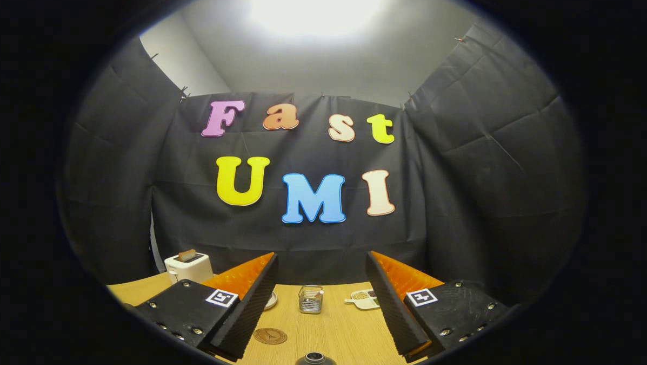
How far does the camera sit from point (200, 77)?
158.5cm

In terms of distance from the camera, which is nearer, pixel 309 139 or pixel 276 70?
pixel 309 139

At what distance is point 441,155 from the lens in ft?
2.750

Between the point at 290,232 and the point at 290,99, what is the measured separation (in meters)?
1.053

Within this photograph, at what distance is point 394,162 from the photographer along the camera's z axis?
103.2cm

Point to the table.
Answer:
(348,330)

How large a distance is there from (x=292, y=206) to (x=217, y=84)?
273.8cm

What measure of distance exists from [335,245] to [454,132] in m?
0.947

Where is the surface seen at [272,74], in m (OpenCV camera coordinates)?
(-0.776, -1.884, 2.136)

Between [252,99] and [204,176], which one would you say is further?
[252,99]

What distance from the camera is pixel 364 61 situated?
1.751m

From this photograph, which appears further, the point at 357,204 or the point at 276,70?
the point at 276,70

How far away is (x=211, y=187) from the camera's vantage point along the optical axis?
0.943m

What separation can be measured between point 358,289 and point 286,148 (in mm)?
969

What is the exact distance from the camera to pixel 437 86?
80.6 cm

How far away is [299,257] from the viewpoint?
0.861 metres

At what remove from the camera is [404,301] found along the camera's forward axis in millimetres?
66

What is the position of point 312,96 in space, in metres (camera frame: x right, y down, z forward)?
(-0.084, -0.752, 1.198)
